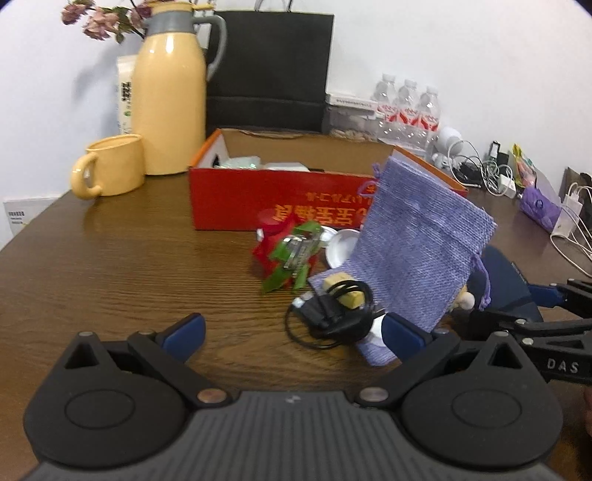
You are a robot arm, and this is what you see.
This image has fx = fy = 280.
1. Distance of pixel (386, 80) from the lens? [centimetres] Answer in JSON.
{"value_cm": 55.3}
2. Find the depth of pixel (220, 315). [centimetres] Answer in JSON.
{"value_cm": 19.3}
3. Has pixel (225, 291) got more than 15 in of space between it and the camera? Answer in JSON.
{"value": false}
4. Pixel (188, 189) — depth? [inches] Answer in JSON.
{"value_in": 15.1}
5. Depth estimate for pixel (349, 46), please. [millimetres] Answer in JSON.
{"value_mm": 532}
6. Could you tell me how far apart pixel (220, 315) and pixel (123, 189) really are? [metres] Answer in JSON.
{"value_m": 0.294}
